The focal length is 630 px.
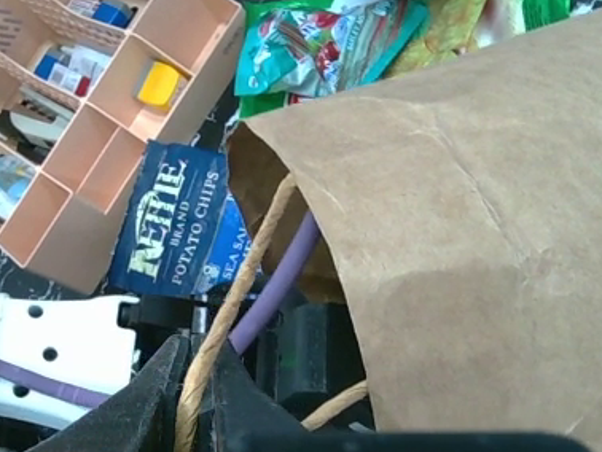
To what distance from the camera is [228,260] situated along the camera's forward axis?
1.752 ft

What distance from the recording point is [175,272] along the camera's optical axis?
1.800ft

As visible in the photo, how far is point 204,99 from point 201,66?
3.3 cm

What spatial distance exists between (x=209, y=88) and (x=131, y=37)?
0.291ft

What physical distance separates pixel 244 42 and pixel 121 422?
1.858 ft

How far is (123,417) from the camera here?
0.282ft

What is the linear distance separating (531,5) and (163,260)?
1.159ft

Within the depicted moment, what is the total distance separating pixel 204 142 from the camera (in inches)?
24.75

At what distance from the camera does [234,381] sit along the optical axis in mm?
105

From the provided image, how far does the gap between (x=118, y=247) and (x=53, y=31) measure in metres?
0.359

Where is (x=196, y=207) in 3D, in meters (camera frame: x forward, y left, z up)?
(0.558, 0.094, 0.016)

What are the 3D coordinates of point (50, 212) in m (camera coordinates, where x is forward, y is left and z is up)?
(0.589, 0.244, 0.014)

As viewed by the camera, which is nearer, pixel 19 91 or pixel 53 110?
pixel 53 110

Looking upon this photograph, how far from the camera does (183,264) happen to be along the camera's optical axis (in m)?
0.548

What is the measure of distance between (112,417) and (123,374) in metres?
0.192

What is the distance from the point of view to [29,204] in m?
0.579

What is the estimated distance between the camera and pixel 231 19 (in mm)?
616

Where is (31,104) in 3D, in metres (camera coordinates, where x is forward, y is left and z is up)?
(0.744, 0.329, 0.150)

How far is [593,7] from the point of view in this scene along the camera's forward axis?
20.05 inches
